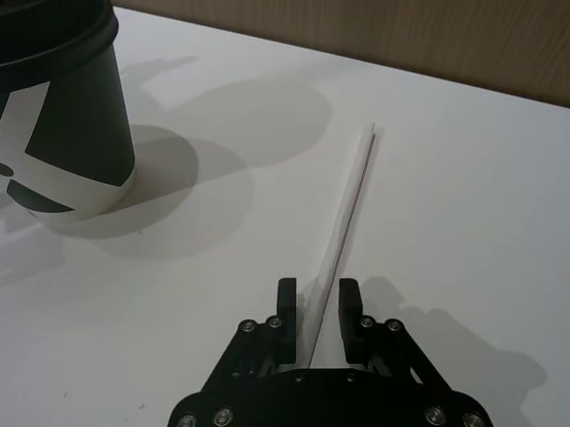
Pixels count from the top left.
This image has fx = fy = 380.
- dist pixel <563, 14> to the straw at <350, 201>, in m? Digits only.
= 0.198
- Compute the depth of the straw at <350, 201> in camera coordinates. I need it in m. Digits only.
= 0.223
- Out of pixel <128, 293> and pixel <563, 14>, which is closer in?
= pixel <128, 293>
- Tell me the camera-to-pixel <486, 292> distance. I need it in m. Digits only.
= 0.191
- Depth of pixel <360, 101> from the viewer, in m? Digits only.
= 0.283
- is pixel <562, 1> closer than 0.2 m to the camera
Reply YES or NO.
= NO
